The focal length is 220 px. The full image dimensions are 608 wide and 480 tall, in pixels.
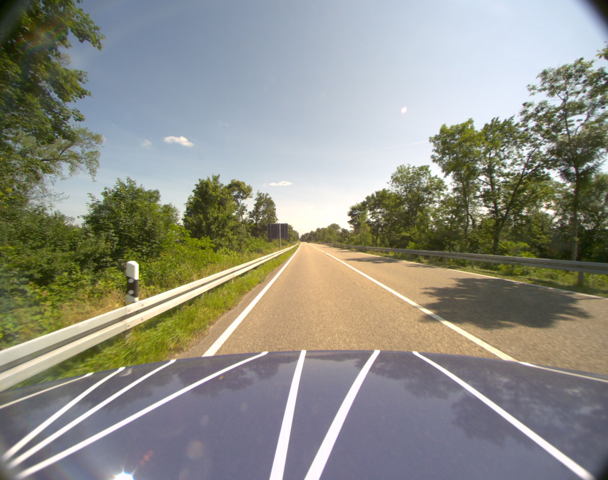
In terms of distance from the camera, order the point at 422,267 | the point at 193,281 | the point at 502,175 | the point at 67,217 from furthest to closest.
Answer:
1. the point at 67,217
2. the point at 502,175
3. the point at 422,267
4. the point at 193,281

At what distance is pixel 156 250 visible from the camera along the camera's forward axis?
1077 cm

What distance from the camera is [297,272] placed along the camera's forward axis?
11561 mm

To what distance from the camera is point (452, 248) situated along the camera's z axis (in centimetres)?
1630

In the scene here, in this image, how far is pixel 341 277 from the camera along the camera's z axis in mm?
9584

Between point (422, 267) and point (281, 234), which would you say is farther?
point (281, 234)

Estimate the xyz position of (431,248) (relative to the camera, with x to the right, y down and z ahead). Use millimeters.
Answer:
(10964, 776, 18608)

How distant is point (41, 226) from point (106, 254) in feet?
12.4

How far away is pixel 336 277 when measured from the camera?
31.5 ft

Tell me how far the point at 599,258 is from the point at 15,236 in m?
41.9

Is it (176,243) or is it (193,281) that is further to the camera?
(176,243)

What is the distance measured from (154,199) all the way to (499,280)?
2747cm

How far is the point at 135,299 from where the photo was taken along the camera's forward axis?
6.31 metres

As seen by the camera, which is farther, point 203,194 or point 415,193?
point 415,193

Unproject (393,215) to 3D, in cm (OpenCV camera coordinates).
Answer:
(1562, -419, 3801)

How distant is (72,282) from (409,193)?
33.2m

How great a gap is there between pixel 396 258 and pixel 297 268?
28.6 ft

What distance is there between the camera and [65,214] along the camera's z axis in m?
35.0

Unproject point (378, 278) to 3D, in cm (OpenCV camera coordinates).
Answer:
(318, 164, 926)

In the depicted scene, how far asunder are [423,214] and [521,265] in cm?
1939

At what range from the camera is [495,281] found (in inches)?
319

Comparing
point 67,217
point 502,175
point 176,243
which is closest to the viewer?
point 176,243

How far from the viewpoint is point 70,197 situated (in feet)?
85.3
